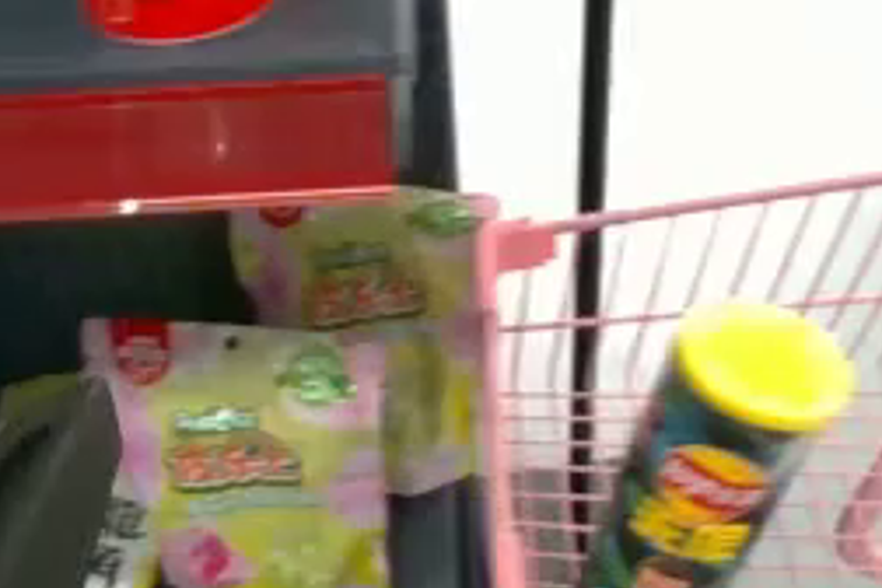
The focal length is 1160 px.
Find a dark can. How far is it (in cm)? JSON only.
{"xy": [754, 390], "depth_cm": 43.0}
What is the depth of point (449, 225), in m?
0.704
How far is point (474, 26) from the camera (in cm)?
224.9
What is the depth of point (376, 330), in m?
0.731
